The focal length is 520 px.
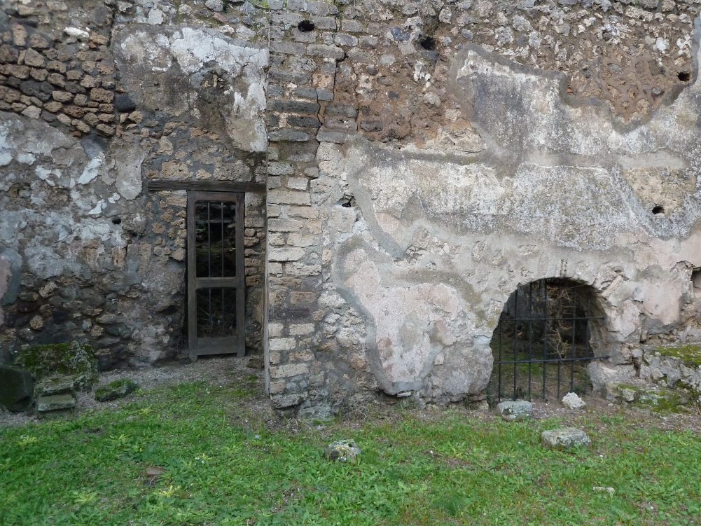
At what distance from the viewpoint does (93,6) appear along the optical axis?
521 centimetres

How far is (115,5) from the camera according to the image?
208 inches

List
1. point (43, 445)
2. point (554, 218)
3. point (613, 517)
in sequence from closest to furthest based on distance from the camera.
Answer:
point (613, 517) < point (43, 445) < point (554, 218)

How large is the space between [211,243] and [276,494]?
3539mm

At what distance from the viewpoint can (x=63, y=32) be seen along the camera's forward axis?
512 centimetres

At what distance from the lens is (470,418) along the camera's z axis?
4020mm

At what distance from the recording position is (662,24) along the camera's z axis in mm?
4529

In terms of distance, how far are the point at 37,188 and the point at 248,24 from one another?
2.75 metres

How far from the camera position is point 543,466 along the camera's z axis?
10.6ft

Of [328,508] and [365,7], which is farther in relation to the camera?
[365,7]

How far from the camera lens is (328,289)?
12.7 ft

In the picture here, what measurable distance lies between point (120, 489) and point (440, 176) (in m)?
2.98

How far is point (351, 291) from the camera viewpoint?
3.91 m

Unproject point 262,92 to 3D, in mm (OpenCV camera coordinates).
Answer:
(-967, -1874, 5740)

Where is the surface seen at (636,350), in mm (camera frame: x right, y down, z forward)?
(2458, 753, 4485)

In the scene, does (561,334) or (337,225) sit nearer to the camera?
(337,225)

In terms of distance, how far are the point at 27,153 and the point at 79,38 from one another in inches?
48.8

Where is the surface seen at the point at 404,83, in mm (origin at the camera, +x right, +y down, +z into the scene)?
(414, -1375, 4011)

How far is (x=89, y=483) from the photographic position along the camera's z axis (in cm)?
291

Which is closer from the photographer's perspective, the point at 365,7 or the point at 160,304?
the point at 365,7

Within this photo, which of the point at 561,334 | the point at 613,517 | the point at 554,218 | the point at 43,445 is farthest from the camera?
the point at 561,334

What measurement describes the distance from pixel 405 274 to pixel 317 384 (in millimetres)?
1055

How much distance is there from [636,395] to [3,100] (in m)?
6.28
